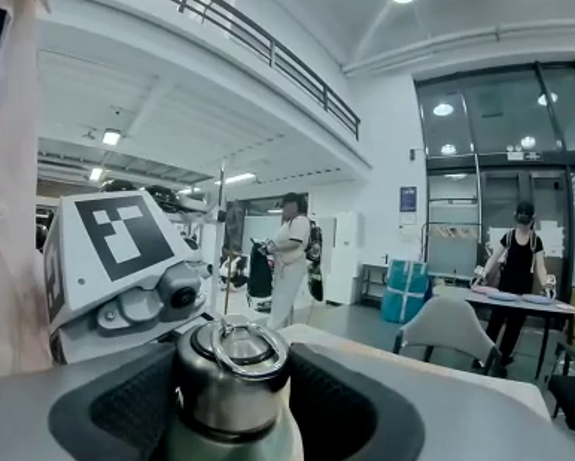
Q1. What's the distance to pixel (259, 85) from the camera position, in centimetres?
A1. 206.6 cm

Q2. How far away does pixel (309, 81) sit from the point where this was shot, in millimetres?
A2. 3065 mm

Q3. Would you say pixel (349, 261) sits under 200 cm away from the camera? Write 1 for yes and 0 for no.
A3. 0

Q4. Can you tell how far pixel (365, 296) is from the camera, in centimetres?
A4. 403.1 cm

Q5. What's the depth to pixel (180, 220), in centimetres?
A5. 153.8 cm

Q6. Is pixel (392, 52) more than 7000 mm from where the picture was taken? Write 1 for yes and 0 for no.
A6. 0

